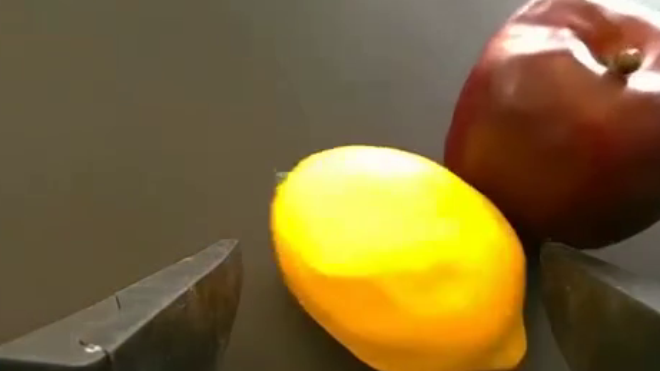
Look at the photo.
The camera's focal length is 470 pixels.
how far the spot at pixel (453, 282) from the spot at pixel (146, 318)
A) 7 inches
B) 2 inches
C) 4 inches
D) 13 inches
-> B)
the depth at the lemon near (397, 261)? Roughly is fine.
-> 4 inches
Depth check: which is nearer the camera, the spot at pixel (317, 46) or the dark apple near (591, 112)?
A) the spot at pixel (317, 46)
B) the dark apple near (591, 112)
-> B)
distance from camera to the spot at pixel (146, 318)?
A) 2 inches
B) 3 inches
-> B)
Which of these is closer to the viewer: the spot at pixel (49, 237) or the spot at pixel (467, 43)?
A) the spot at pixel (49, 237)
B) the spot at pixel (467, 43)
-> A)
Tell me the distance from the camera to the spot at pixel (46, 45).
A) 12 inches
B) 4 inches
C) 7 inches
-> C)
